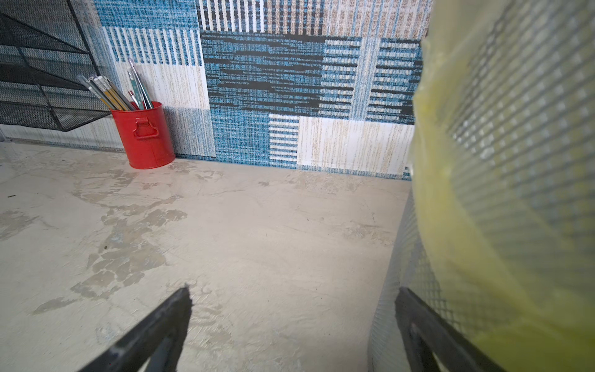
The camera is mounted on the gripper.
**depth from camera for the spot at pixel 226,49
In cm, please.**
I'd say 42.9 cm.

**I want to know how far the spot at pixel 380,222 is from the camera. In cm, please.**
I'd say 34.7 cm.

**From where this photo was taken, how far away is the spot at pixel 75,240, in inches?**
11.3 in or so.

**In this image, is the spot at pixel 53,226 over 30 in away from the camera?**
no

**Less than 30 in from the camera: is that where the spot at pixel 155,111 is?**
yes

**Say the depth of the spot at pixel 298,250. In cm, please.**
The spot at pixel 298,250 sits about 28.9 cm away.

